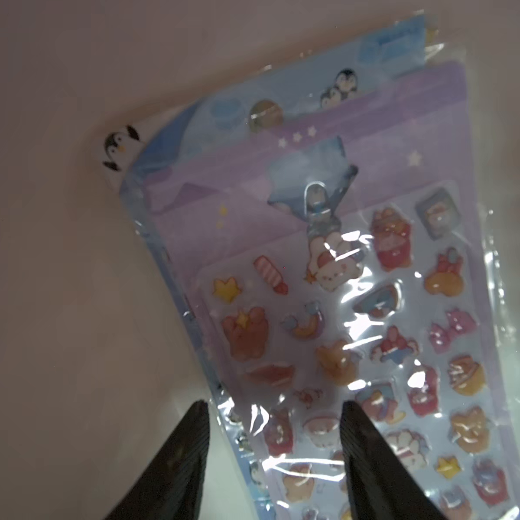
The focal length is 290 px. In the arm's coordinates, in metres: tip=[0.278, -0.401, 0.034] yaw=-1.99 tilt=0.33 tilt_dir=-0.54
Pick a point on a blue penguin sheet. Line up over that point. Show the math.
Blue penguin sheet: at (238, 103)
Going straight down, the gripper lands at: (270, 385)
Offset right in the image ≈ -0.010 m
Offset up in the image ≈ 0.094 m
Image right, in the arm's axes = (cos(yaw), sin(yaw)) = (cos(-1.99), sin(-1.99)) = (-0.407, -0.913)
Image up, in the arm's axes = (-sin(yaw), cos(yaw)) = (0.913, -0.407)
Move = offset right × image right + offset up × image up = -0.010 × (-0.407, -0.913) + 0.094 × (0.913, -0.407) = (0.090, -0.029) m
Target = tip + move = (0.278, -0.401) + (0.090, -0.029) = (0.368, -0.430) m
Distance to move = √(0.090² + (-0.029)²) = 0.095 m
Lined up before the move (within 0.02 m)? 0.095 ≥ 0.02, so no
